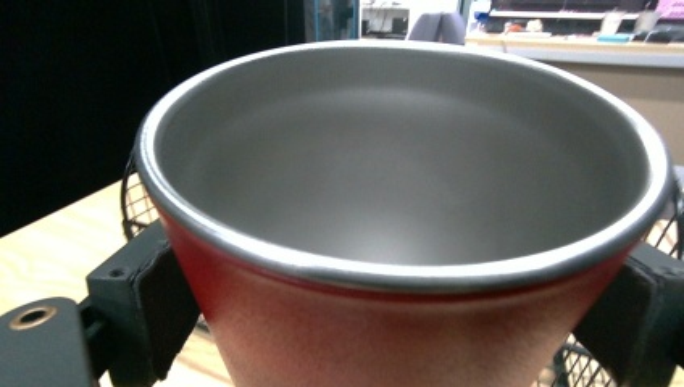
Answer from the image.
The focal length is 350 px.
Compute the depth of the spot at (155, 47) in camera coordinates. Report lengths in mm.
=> 1223 mm
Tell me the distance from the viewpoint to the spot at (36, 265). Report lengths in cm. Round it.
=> 36 cm
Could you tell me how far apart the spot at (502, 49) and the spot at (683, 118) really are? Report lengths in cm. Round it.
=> 68 cm
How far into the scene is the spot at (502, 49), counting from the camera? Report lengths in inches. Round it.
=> 54 in
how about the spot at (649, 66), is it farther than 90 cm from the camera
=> Yes
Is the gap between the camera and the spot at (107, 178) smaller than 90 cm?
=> No
